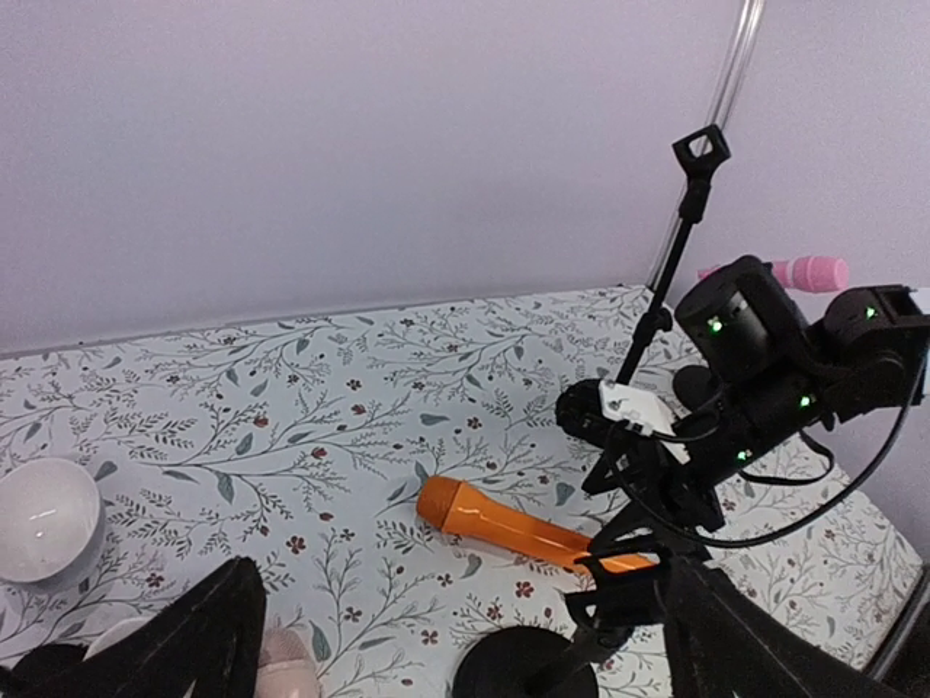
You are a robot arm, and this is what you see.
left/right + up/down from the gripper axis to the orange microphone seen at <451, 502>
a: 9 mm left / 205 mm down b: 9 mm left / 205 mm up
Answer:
a
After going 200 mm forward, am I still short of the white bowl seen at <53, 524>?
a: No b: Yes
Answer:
a
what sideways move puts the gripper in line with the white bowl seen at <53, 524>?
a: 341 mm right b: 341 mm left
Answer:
b
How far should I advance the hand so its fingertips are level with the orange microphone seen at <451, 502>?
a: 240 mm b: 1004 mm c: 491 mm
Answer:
a
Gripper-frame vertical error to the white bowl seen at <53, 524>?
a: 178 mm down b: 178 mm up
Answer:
a
